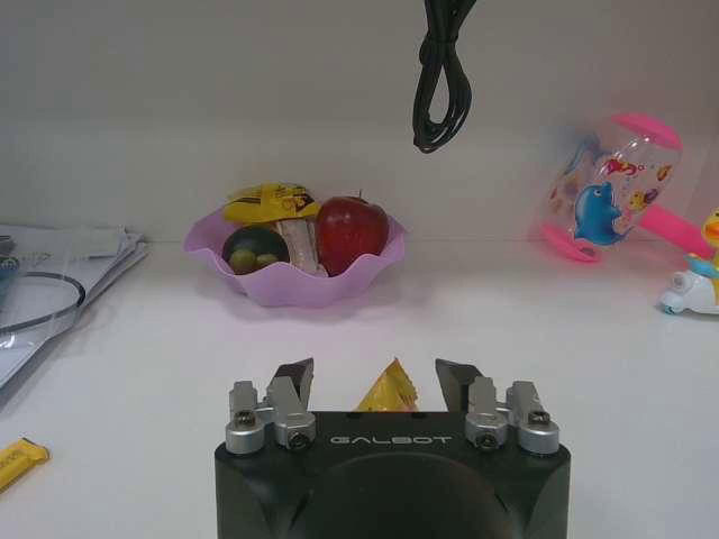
Looking at this photo, what's the depth of the red apple seen at (349, 230)? (Unit: inches)
16.9 in

Determine whether the pink wavy bowl seen at (297, 276) is located at a distance greater than 22 in from the camera. Return a boolean.
False

quick q: the point at (206, 133) farther from cam than the point at (67, 402)? Return a boolean.
True

Estimate depth: the point at (211, 234). (Unit: inches)
17.7 in

is the point at (483, 19) behind the point at (188, 425) depth-wise
Return a boolean.
True

quick q: the point at (484, 266) under 9 in from the cam? Return a boolean.
False

The red apple seen at (349, 230) and the pink wavy bowl seen at (297, 276): distance? (Unit: inches)
3.5 in

What is the depth value of the point at (396, 222)? (Unit: inches)
18.2 in

